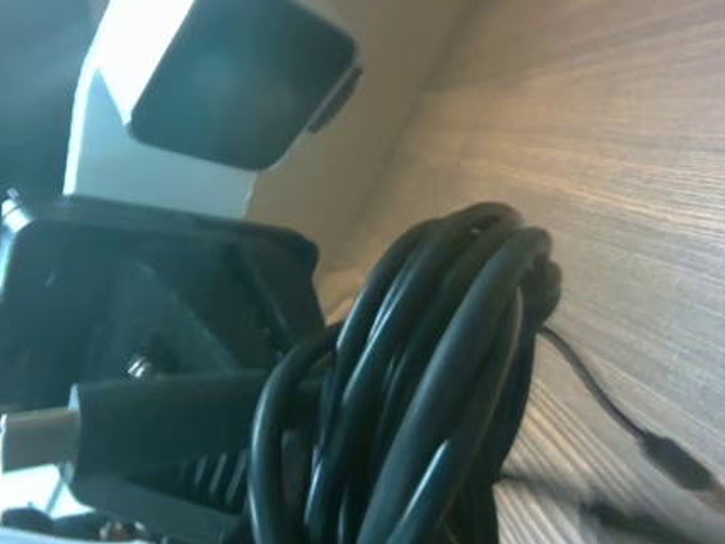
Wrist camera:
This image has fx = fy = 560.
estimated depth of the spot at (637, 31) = 43.3 cm
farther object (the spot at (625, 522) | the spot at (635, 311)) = the spot at (635, 311)
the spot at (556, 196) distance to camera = 43.7 cm
